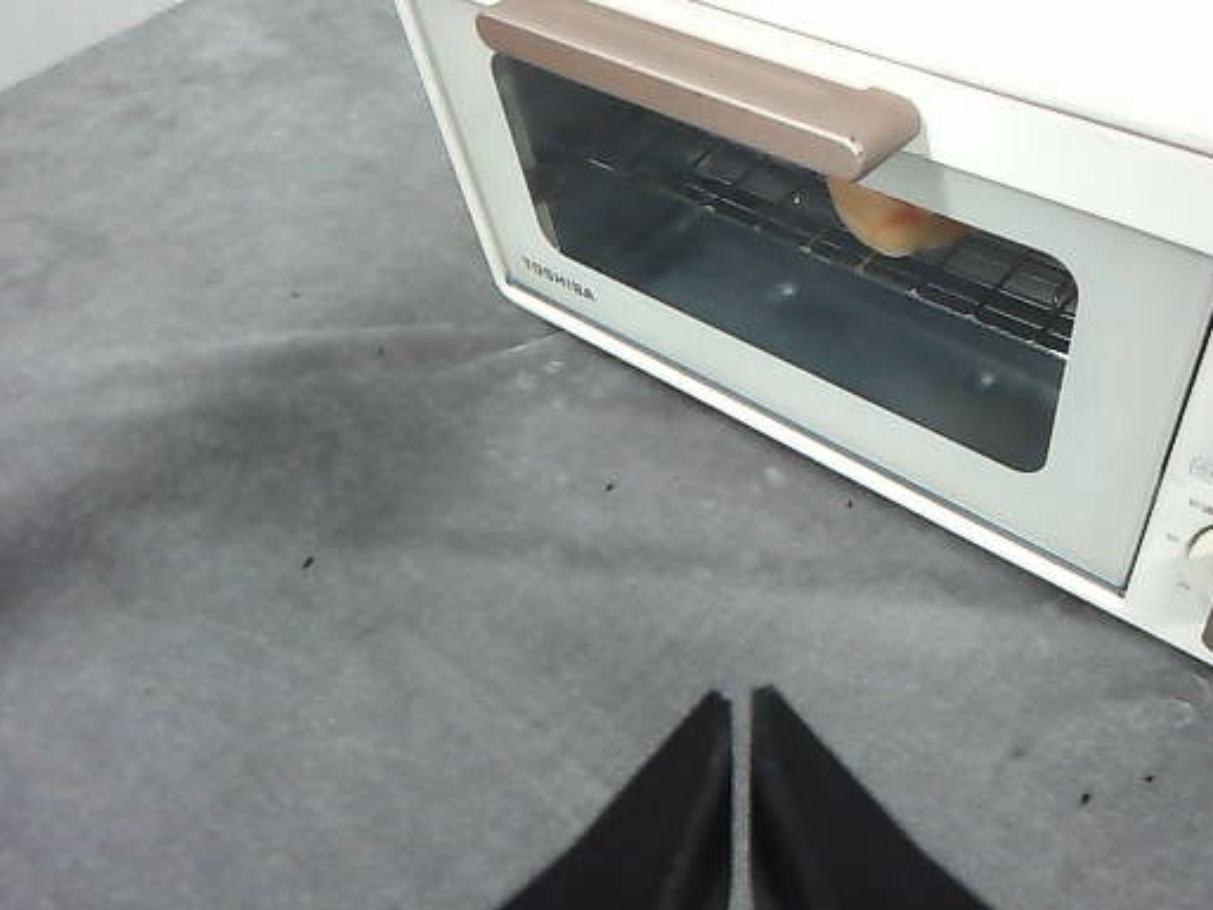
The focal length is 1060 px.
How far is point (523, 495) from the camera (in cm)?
44.0
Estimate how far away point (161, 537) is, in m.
0.442
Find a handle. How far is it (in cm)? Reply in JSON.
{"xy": [828, 128], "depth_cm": 25.4}
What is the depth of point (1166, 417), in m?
0.276
